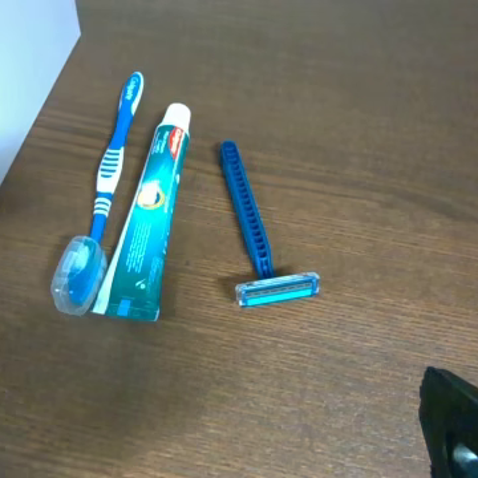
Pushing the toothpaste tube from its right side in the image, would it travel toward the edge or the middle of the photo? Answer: The edge
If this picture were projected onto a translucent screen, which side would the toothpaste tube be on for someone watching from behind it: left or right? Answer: Right
